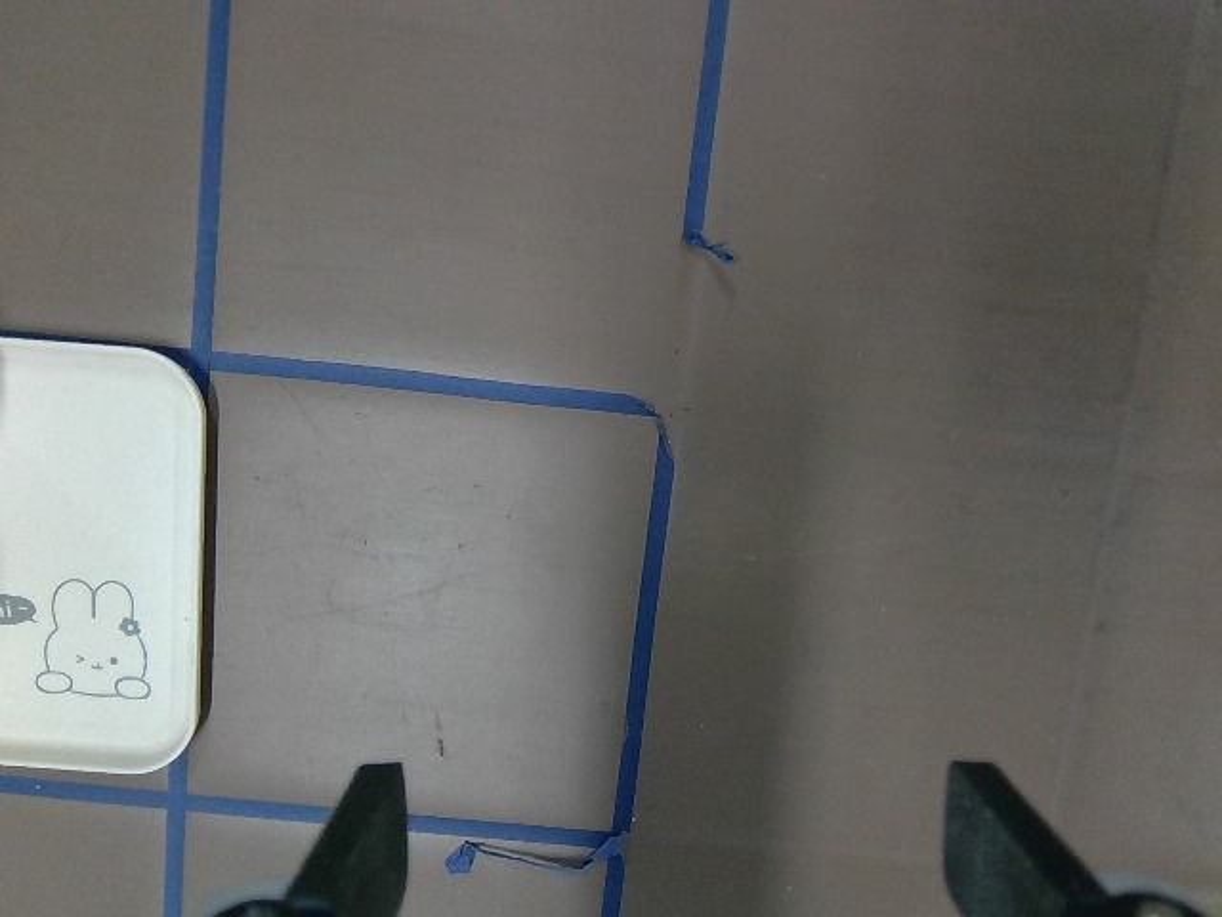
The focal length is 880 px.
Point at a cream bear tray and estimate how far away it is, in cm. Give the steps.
Pixel: (100, 421)
Edge pixels: (103, 346), (103, 770)
Size in pixels = 770 - 346 = 424 px
True size ≈ 22.7 cm
Distance = focal length · true size / size in pixels = 880 · 22.7 / 424 = 47.1 cm
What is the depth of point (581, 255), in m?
0.445
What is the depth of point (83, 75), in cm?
42.7
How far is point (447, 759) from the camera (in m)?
0.479
